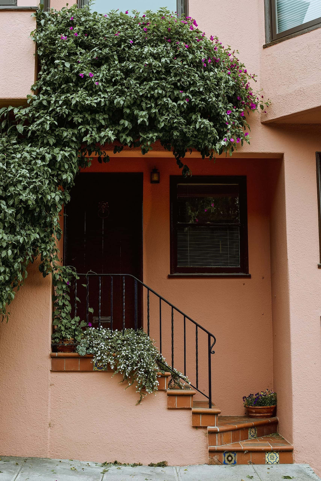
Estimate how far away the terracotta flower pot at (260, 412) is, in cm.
522.7
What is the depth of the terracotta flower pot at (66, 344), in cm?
470.3
